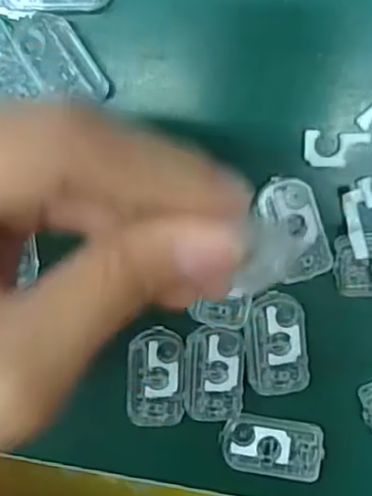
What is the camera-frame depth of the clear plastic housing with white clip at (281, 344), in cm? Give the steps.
Opposite edges: (270, 291), (280, 396)
Actual size across the line of sight: about 3.8 cm
Apparent size = sqrt((280 - 270)^2 + (396 - 291)^2) = 105 px
Focal length: about 610 px
Depth = focal length * actual size / apparent size = 610 * 3.8 / 105 = 22.1 cm
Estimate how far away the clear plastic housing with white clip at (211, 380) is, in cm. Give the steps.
Opposite edges: (216, 329), (213, 422)
Actual size across the line of sight: about 3.4 cm
Apparent size = sqrt((216 - 213)^2 + (422 - 329)^2) = 93 px
Depth = focal length * actual size / apparent size = 610 * 3.4 / 93 = 22.3 cm
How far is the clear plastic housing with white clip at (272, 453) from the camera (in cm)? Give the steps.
Opposite edges: (219, 438), (325, 454)
Actual size across the line of sight: about 4.0 cm
Apparent size = sqrt((325 - 219)^2 + (454 - 438)^2) = 107 px
Depth = focal length * actual size / apparent size = 610 * 4.0 / 107 = 22.8 cm
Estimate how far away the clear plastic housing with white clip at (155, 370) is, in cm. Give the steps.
Opposite edges: (155, 326), (155, 427)
Actual size across the line of sight: about 3.8 cm
Apparent size = 427 - 326 = 101 px
Depth = focal length * actual size / apparent size = 610 * 3.8 / 101 = 23.0 cm
